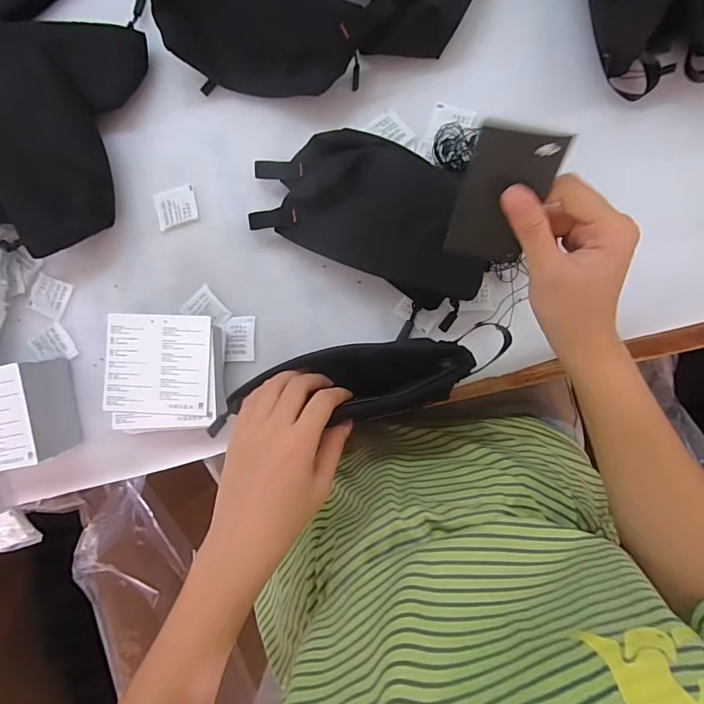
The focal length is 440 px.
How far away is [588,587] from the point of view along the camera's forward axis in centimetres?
26.9

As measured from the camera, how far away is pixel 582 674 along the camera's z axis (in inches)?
8.38

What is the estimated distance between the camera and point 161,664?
0.970 feet

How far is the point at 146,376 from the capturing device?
400 mm

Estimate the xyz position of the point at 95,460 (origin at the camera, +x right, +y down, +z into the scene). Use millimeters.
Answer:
(-256, 107, 437)

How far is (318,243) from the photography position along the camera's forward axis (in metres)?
0.394

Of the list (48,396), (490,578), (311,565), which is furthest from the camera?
(48,396)

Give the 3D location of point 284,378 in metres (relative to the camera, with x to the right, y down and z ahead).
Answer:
(-0.052, 0.020, 0.331)

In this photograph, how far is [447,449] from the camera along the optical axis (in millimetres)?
416

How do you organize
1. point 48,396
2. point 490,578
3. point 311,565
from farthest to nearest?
point 48,396 → point 311,565 → point 490,578

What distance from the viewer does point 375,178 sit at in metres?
0.356

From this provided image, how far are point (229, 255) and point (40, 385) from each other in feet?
0.685

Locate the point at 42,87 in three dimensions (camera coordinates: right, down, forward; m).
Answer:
(-0.289, -0.248, 0.390)

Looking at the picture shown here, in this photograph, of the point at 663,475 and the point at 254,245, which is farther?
the point at 254,245

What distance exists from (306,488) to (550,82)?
1.392ft

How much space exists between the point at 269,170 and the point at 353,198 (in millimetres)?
103

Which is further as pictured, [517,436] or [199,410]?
[517,436]

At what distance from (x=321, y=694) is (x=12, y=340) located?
43.0cm

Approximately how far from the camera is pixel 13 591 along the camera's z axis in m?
0.938

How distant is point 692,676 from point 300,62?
476 millimetres

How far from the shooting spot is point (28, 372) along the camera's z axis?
0.386m

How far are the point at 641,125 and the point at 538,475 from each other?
33.6 cm

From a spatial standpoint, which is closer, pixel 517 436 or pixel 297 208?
pixel 297 208
